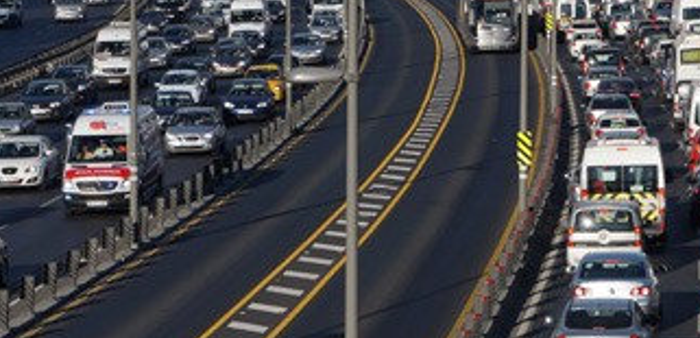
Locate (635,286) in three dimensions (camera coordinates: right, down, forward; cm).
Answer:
(507, 209, 4395)

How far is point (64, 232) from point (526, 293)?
1428cm

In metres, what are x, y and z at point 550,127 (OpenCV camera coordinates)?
(6.27, -1.30, 77.55)

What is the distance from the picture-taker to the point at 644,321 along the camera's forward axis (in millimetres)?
43170

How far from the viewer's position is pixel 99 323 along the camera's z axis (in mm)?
46195

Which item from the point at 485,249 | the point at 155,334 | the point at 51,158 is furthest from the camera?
the point at 51,158

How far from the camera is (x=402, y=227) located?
5932 cm

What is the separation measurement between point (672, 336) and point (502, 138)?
114 ft

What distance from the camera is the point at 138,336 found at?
1747 inches

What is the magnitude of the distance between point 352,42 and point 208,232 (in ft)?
102

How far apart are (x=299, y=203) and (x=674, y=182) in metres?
11.0

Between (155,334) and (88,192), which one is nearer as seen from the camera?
(155,334)

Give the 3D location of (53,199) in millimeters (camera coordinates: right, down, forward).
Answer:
(-7761, 799, 65531)

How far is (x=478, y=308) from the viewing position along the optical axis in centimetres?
4245

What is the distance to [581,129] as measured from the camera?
79.7m

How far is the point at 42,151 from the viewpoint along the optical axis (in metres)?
67.7

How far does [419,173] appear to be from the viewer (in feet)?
230

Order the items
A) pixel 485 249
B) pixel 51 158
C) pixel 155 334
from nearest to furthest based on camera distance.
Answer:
pixel 155 334 < pixel 485 249 < pixel 51 158

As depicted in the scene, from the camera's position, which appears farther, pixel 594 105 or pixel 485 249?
pixel 594 105

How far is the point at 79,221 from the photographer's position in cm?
6098

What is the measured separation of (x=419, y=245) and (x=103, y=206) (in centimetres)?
896

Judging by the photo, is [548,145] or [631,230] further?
[548,145]

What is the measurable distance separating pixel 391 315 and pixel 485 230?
39.5 ft
